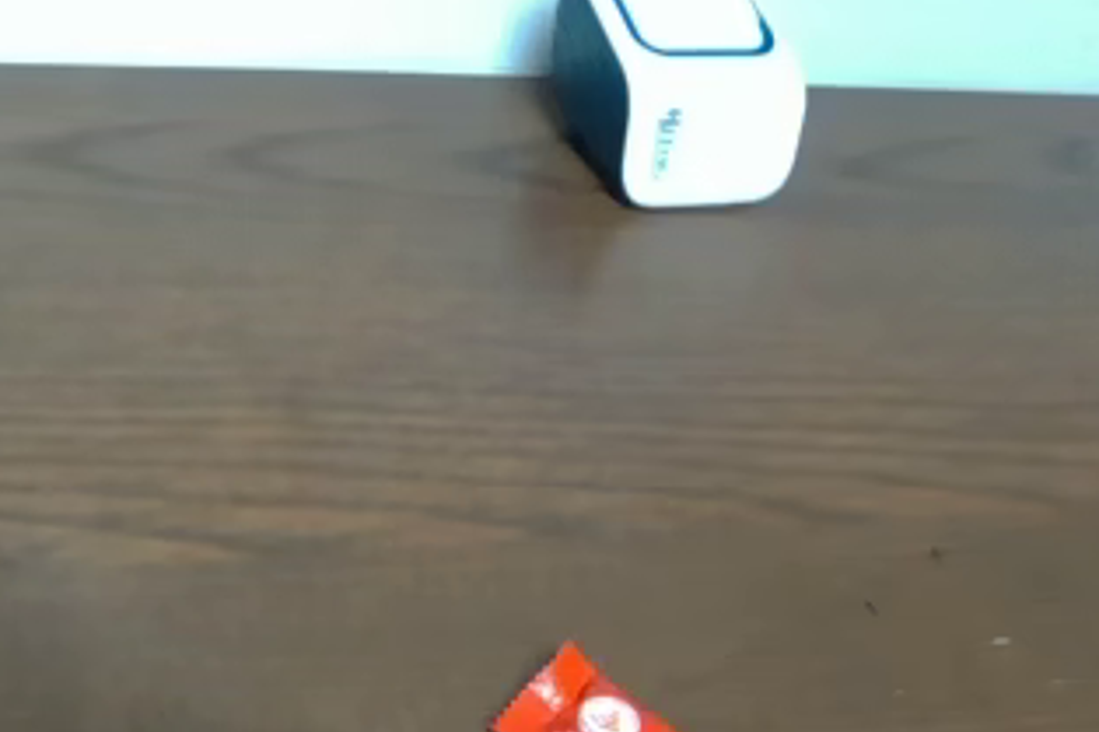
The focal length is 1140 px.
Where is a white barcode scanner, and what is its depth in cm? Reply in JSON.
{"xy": [680, 89], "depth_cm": 48.1}
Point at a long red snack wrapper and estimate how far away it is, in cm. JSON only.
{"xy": [579, 726], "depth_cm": 28.2}
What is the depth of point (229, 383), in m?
0.387
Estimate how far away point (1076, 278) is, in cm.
51.0
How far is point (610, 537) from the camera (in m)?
0.348
